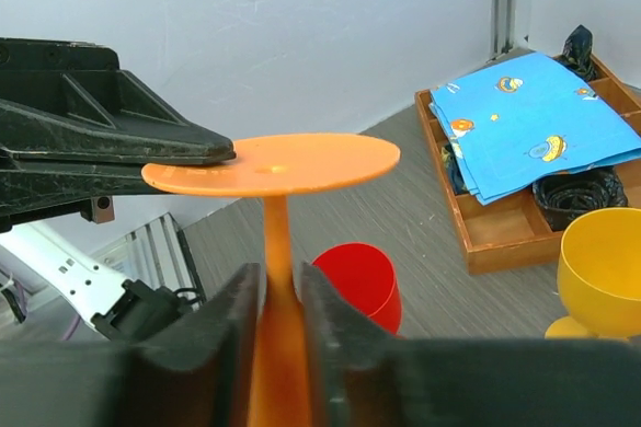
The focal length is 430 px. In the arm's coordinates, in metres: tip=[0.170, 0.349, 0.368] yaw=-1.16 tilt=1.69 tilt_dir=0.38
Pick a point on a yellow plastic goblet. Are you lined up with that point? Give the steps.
Yellow plastic goblet: pixel (603, 273)
Where the gripper would land if it went straight down: (278, 274)
Offset right in the image ≈ 0.209 m
Offset up in the image ≈ 0.138 m
Image right, in the arm's axes = (cos(yaw), sin(yaw)) = (cos(-1.16), sin(-1.16)) = (0.399, -0.917)
Image up, in the arm's axes = (-sin(yaw), cos(yaw)) = (0.917, 0.399)
Move = offset right × image right + offset up × image up = 0.209 × (0.399, -0.917) + 0.138 × (0.917, 0.399) = (0.210, -0.137) m
Target = tip + move = (0.170, 0.349) + (0.210, -0.137) = (0.380, 0.212) m
Distance to move = √(0.210² + (-0.137)²) = 0.251 m
Lined up (within 0.02 m)? 0.251 ≥ 0.02, so no
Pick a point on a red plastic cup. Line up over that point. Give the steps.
Red plastic cup: pixel (361, 284)
Where the gripper would land if it went straight down: (278, 274)
Offset right in the image ≈ 0.008 m
Offset up in the image ≈ 0.166 m (as if seen from straight overhead; perspective puts the point's pixel below the landing spot)
Image right, in the arm's axes = (cos(yaw), sin(yaw)) = (cos(-1.16), sin(-1.16)) = (0.399, -0.917)
Image up, in the arm's axes = (-sin(yaw), cos(yaw)) = (0.917, 0.399)
Move = offset right × image right + offset up × image up = 0.008 × (0.399, -0.917) + 0.166 × (0.917, 0.399) = (0.155, 0.059) m
Target = tip + move = (0.170, 0.349) + (0.155, 0.059) = (0.325, 0.408) m
Distance to move = √(0.155² + 0.059²) = 0.166 m
Lined up already (within 0.02 m)? 0.166 ≥ 0.02, so no
